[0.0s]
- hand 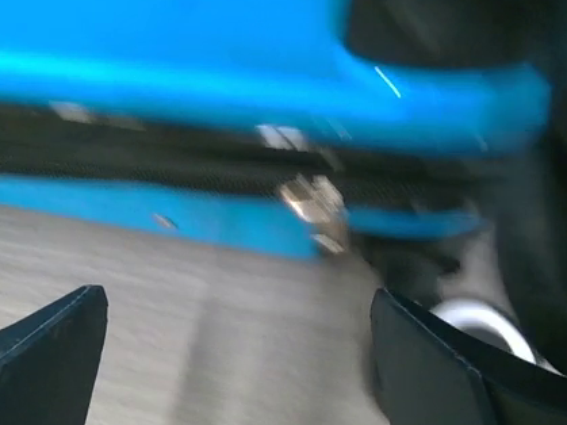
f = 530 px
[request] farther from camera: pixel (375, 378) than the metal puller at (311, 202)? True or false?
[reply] True
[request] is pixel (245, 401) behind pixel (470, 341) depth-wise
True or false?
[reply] True
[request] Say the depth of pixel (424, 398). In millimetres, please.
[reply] 108 mm
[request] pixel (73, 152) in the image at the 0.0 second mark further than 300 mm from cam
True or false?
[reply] False
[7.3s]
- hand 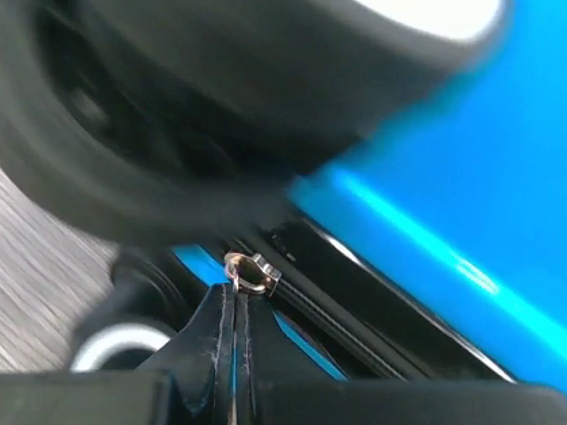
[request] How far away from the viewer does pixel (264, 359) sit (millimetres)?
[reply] 92 mm
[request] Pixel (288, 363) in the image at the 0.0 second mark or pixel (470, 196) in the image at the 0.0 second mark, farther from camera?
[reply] Pixel (288, 363) in the image at the 0.0 second mark
